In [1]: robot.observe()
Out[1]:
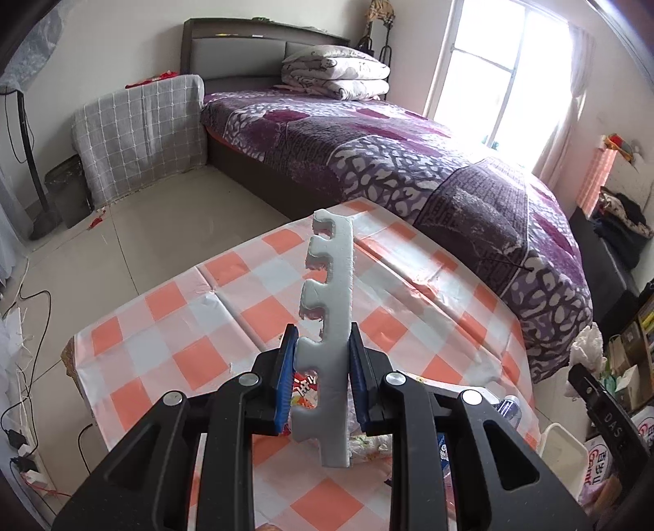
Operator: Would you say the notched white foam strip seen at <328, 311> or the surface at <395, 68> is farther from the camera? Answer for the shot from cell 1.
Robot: That's the surface at <395, 68>.
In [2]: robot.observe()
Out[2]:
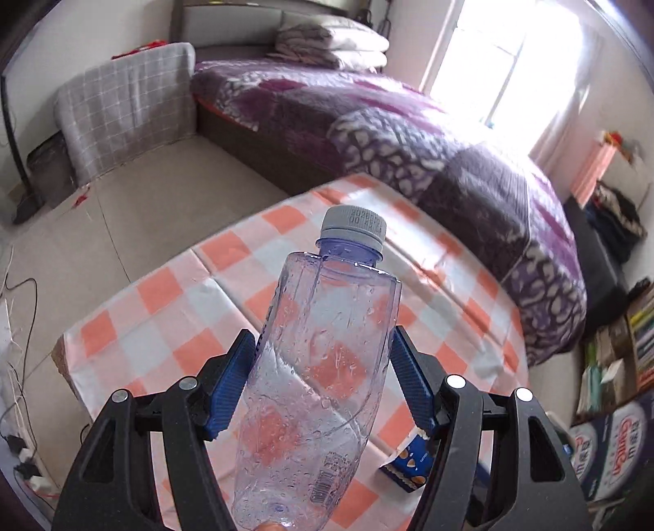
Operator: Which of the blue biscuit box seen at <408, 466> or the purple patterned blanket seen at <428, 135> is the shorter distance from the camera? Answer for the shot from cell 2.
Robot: The closer one is the blue biscuit box.
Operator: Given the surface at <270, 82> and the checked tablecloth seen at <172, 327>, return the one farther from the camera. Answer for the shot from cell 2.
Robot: The surface at <270, 82> is further away.
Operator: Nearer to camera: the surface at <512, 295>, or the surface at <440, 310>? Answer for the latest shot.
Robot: The surface at <440, 310>, it seems.
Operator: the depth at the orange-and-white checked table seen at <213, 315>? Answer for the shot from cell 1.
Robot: Approximately 31.4 centimeters.
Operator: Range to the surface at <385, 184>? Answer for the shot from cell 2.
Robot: 54.5 centimeters, roughly.
